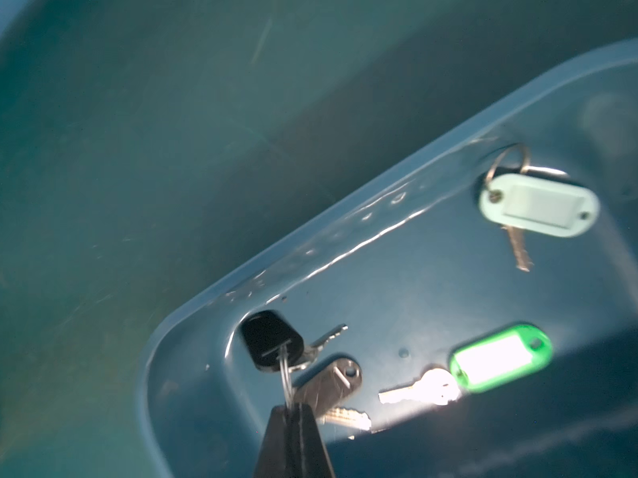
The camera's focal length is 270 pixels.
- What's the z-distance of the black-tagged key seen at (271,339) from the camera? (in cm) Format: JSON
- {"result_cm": 15.8}
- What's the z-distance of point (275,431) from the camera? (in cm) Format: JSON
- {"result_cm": 7.3}
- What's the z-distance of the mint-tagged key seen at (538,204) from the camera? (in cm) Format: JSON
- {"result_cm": 14.3}
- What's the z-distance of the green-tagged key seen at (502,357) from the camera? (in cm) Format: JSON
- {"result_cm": 14.9}
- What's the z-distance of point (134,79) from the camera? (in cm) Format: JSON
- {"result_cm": 18.0}
